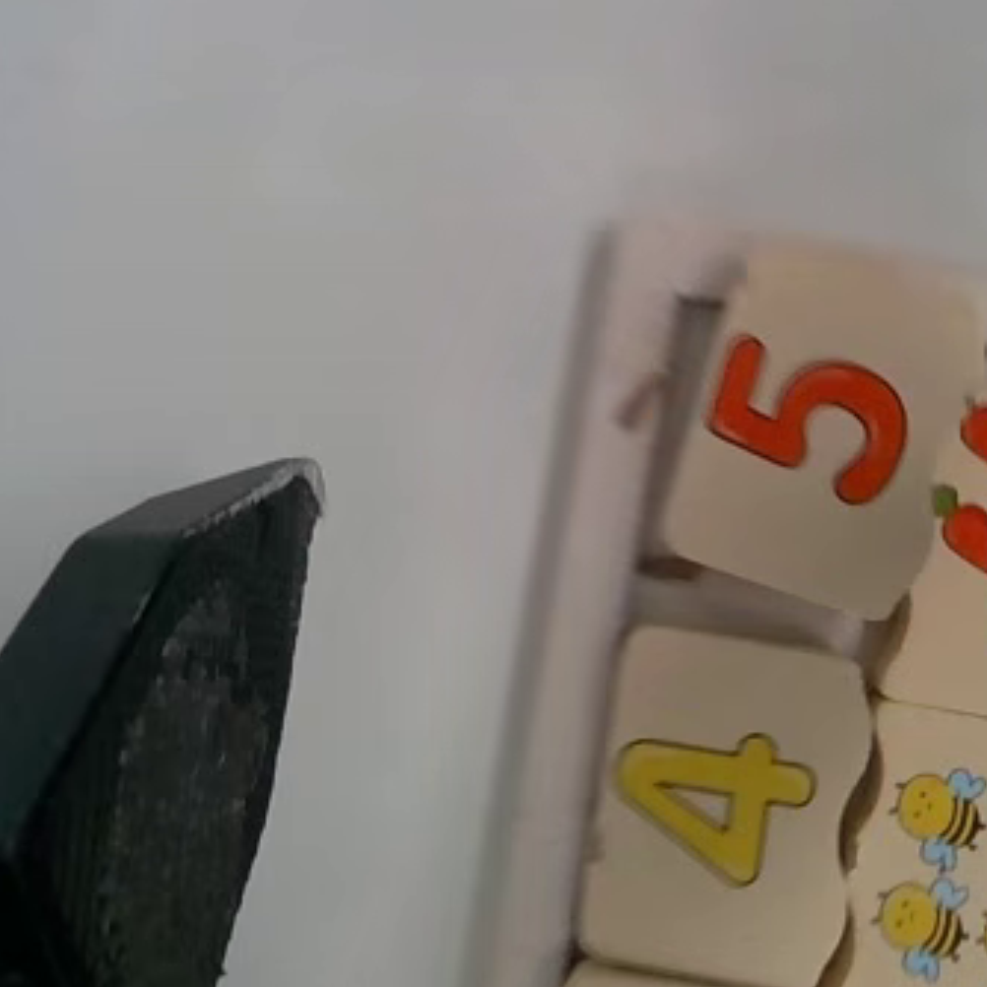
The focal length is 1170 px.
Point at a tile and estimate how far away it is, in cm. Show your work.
Location: (734, 769)
Edge pixels: (701, 977), (756, 641)
Apparent span = sqrt((756 - 701)**2 + (977 - 641)**2) = 340 px
Real span ~ 3.6 cm
Depth = focal length * real span / apparent span = 1170 * 3.6 / 340 = 12.4 cm
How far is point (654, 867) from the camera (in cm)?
12.5
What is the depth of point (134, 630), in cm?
6.6
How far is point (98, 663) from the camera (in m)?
0.06
